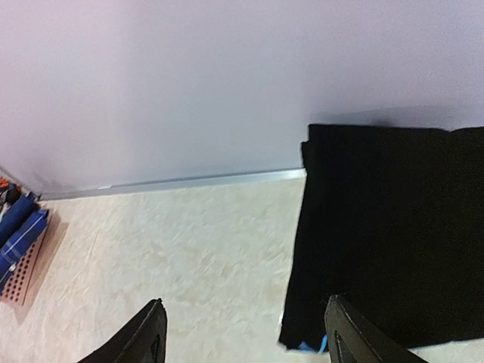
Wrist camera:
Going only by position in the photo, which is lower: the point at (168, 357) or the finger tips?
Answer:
the point at (168, 357)
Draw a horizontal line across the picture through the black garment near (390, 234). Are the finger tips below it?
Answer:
yes
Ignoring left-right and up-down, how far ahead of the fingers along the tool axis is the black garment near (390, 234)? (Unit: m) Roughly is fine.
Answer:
0.09 m
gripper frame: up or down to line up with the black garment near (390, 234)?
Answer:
down
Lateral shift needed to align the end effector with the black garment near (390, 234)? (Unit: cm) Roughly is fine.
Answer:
12 cm right
